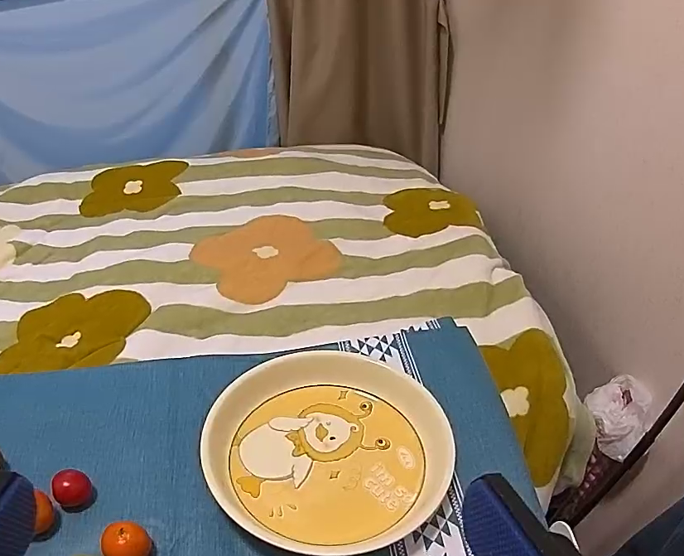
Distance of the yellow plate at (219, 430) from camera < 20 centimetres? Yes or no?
no
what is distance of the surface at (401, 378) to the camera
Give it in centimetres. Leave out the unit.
41.2
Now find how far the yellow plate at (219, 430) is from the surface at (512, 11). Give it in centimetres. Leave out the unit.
108.1
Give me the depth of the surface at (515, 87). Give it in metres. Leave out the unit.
1.067
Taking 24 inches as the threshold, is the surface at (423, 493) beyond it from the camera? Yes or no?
no
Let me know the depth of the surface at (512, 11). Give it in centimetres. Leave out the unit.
100.1
